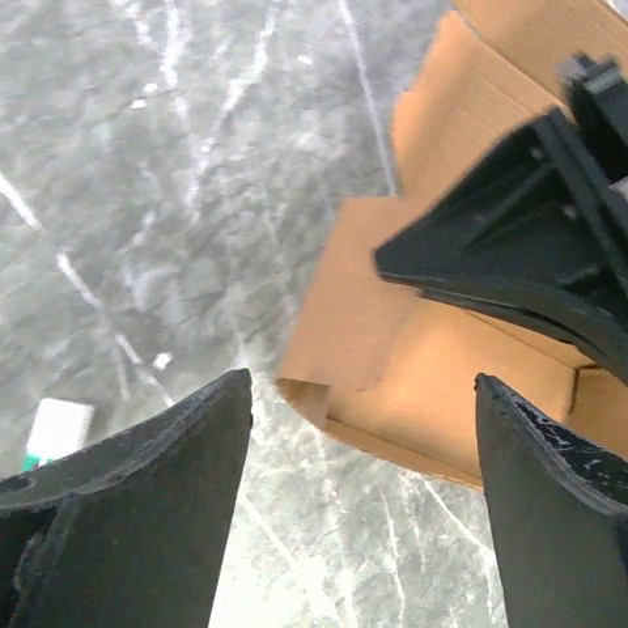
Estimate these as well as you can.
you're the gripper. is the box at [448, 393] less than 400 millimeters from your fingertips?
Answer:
yes
